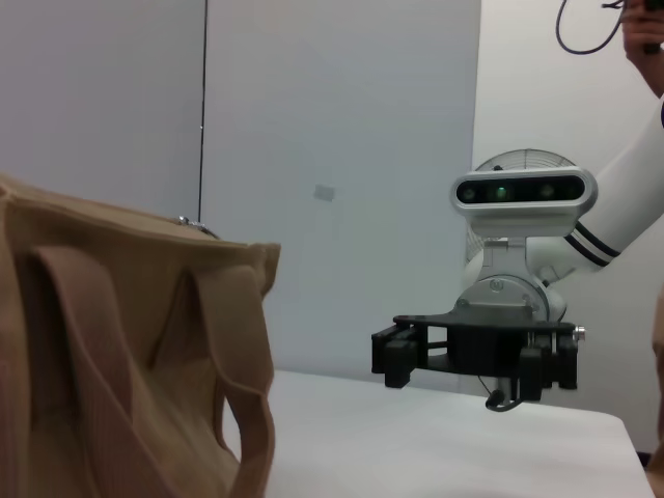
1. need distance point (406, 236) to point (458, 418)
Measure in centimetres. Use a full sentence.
As the crow flies, point (406, 236) to point (458, 418) is 28.5 centimetres.
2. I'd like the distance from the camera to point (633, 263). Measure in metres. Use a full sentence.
From where the picture was taken, point (633, 263) is about 2.322 metres away.
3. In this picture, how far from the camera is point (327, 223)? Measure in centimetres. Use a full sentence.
Looking through the camera, point (327, 223) is about 97.9 centimetres away.
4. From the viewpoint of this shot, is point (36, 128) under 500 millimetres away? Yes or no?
no
